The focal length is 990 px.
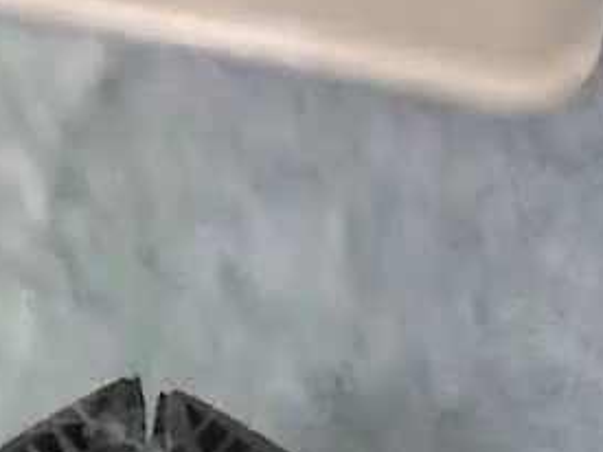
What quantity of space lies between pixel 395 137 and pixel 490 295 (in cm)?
3.5

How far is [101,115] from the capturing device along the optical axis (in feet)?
0.646

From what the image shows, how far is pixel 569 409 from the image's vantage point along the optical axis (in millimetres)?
171

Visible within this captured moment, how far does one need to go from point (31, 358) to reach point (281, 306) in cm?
4.7

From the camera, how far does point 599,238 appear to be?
183 millimetres

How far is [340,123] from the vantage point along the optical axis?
19.3 cm

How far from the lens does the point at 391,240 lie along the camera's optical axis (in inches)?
7.17

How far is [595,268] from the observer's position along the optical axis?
18.1cm

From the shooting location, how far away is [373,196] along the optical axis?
18.6 cm

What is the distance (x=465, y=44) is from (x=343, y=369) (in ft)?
0.225

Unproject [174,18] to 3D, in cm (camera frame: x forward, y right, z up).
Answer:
(20.7, -2.7, 4.4)

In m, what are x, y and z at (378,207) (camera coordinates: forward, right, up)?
(0.185, 0.014, 0.003)

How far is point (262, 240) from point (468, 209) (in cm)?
3.8

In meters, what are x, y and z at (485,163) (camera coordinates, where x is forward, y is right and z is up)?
(0.189, 0.034, 0.012)

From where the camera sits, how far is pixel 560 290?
0.587 ft

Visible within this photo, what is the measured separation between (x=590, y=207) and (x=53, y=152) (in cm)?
10.2

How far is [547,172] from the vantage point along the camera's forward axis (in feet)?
0.618

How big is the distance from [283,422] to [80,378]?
0.123 feet
